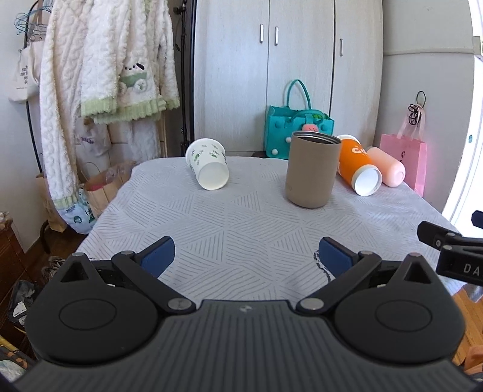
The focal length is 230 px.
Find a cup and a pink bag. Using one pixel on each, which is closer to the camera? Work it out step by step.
Cup: pixel (205, 157), depth ≈ 35.6 cm
Pink bag: pixel (408, 149), depth ≈ 82.9 cm
Depths: 35.6 < 82.9
Answer: cup
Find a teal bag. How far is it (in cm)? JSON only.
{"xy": [282, 121], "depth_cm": 88.4}
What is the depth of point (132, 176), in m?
0.387
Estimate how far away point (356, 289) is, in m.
0.065
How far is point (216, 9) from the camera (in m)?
0.794
